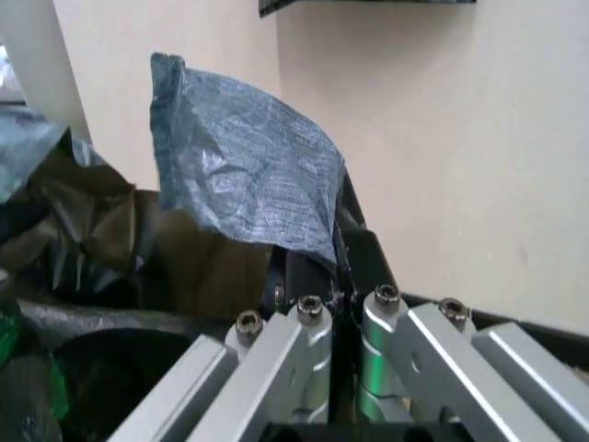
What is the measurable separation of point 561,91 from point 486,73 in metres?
0.090

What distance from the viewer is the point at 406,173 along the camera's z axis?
1.555 feet

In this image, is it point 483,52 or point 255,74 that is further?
point 255,74

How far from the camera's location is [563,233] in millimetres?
435

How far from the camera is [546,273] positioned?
46.4 cm

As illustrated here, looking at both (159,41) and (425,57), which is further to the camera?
(159,41)

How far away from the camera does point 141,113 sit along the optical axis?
585mm

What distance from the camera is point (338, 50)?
0.438 m

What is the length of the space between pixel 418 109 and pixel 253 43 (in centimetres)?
26.2

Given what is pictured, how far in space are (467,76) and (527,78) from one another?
0.232 feet

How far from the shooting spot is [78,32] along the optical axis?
1.826ft

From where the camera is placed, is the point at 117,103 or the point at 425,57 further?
the point at 117,103

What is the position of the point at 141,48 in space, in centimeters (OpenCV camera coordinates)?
(-26.9, -23.2, 52.9)

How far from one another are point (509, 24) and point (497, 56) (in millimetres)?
28

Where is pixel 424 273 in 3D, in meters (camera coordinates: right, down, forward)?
(0.237, 0.070, 0.530)

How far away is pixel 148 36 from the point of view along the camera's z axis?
51.7cm

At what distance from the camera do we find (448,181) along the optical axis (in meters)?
0.459

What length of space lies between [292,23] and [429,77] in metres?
0.206

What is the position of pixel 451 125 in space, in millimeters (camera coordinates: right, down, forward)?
(231, -104, 428)

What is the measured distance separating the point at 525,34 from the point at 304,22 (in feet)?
0.934

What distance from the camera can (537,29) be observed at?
0.359 meters
